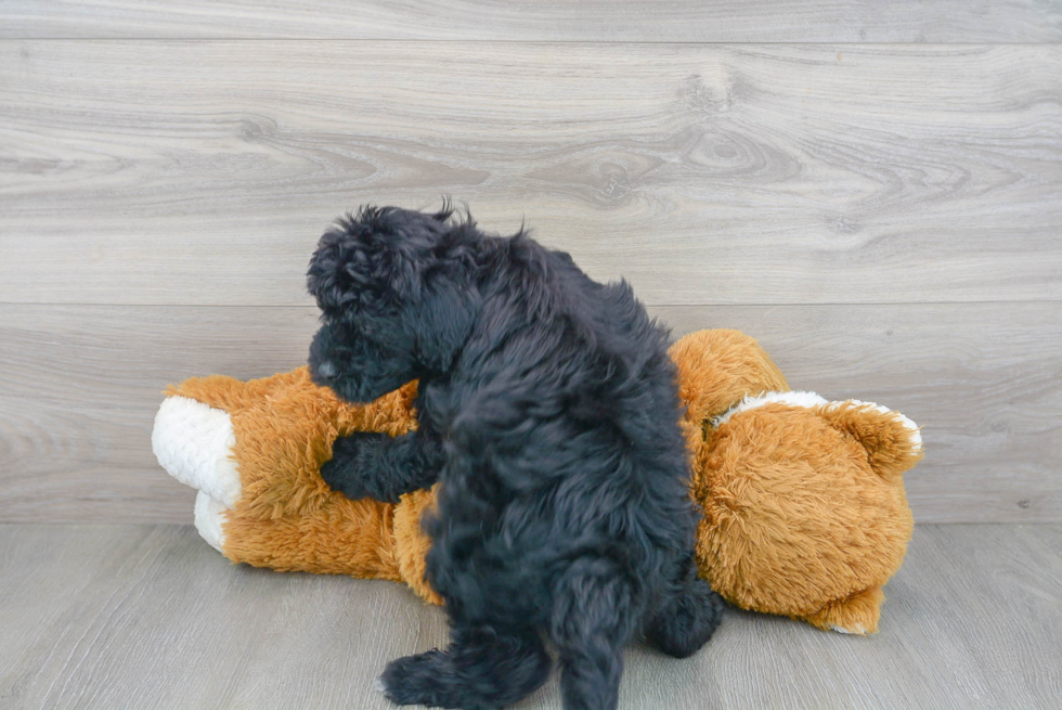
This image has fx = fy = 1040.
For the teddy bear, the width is 26.6 cm.
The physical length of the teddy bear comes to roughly 56.0 cm.
